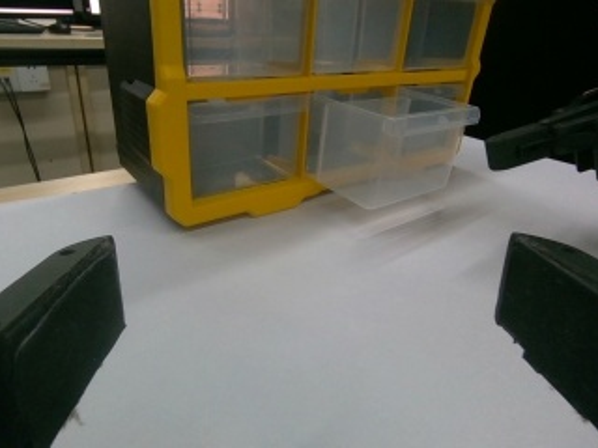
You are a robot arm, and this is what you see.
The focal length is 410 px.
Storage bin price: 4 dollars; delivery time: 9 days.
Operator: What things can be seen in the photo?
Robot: a storage cabinet with clear drawers, a white tabletop, dark gripper fingers, a wall socket
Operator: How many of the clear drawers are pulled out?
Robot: Just one drawer is pulled out.
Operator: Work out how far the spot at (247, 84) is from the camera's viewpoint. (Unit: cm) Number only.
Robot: 31.8
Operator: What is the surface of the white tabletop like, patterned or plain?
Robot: plain, with no pattern
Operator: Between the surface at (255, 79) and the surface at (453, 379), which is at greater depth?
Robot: surface at (255, 79)
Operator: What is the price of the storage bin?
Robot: The storage bin costs 4 dollars.
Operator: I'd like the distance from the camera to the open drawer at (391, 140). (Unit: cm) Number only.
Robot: 32.1
